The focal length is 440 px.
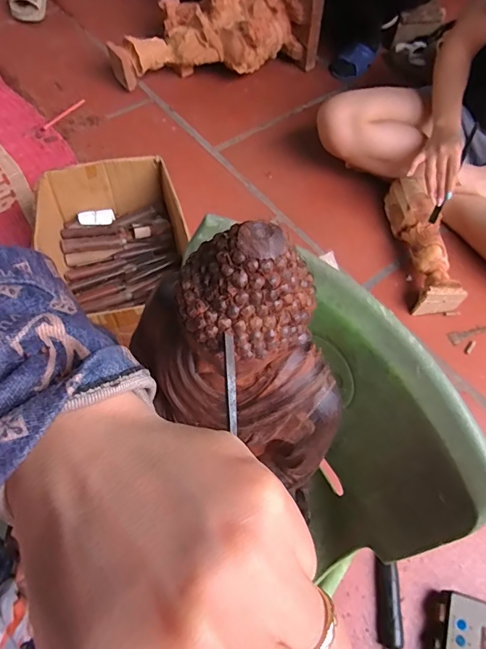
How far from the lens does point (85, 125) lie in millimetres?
1054

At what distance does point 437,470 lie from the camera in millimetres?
283

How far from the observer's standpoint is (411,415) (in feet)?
0.952

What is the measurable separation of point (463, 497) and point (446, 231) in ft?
2.640

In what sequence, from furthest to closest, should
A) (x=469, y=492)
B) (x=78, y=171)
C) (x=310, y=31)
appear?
(x=310, y=31)
(x=78, y=171)
(x=469, y=492)

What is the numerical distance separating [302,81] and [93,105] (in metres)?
0.565

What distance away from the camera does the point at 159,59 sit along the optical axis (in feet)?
3.543

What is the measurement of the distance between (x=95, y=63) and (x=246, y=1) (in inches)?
16.46

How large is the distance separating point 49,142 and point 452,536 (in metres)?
1.087

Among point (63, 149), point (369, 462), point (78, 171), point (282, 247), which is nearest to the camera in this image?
point (282, 247)

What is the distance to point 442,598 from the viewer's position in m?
0.618

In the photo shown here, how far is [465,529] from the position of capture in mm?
272

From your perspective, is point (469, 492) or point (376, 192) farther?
point (376, 192)

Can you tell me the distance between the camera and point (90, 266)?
82.6cm

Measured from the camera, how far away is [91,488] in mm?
117

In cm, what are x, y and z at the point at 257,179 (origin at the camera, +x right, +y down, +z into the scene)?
(3.5, -34.5, 103.9)

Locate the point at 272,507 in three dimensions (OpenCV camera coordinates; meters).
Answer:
(0.007, 0.045, 0.108)

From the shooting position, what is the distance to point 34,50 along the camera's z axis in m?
1.159

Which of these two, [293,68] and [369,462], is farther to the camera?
[293,68]

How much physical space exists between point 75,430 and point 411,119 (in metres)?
0.992

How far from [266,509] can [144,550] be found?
0.030 m

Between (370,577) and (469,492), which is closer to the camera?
(469,492)

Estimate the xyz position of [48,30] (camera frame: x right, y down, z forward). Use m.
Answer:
(-0.541, -0.817, 1.210)
